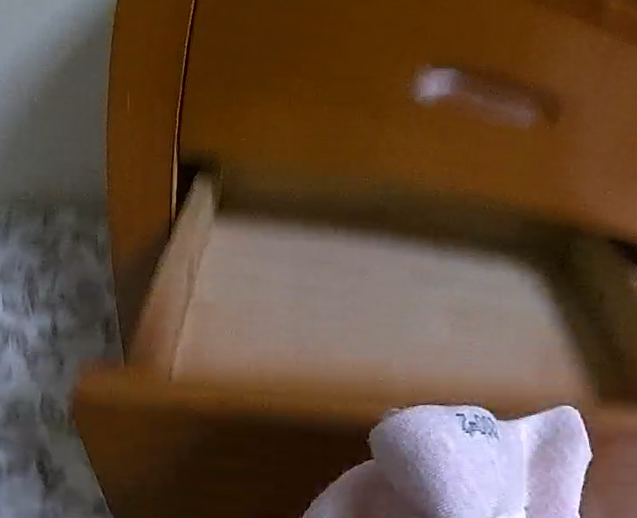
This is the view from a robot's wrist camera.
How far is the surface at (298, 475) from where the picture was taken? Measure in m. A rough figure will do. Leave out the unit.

0.21

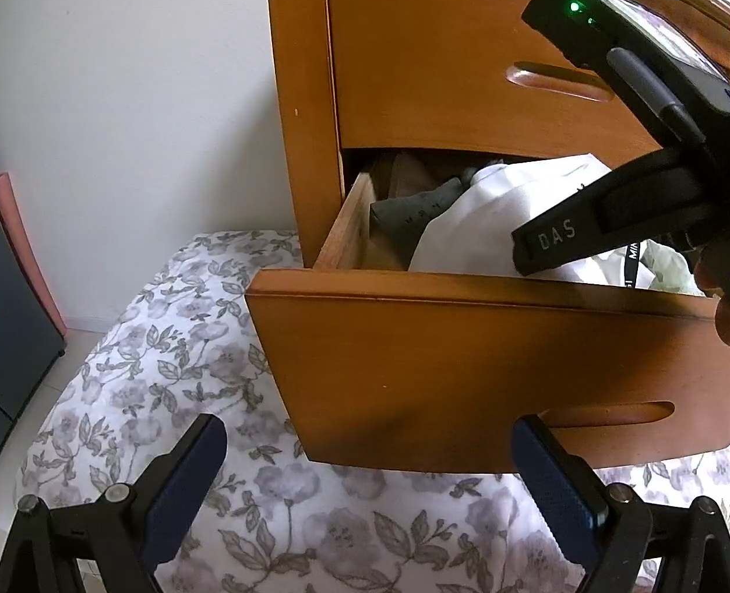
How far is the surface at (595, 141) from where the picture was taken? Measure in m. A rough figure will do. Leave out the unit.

0.24

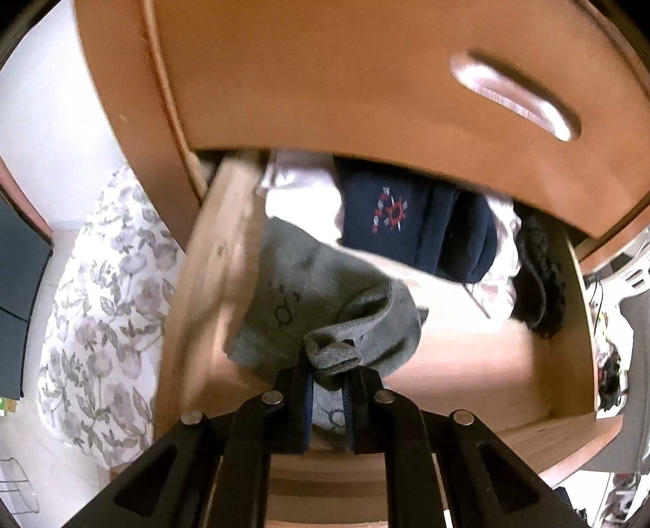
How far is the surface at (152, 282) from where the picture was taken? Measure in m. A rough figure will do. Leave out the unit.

0.40

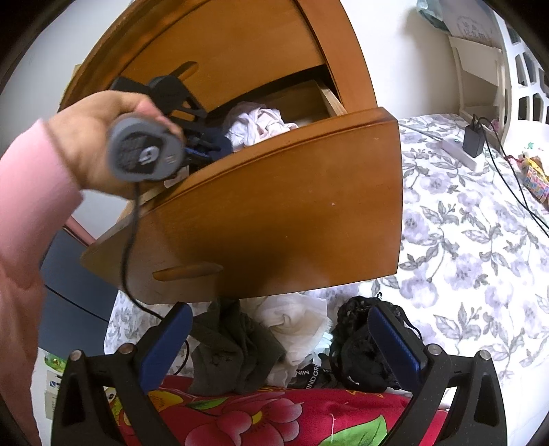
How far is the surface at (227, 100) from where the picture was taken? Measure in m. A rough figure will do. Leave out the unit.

0.23

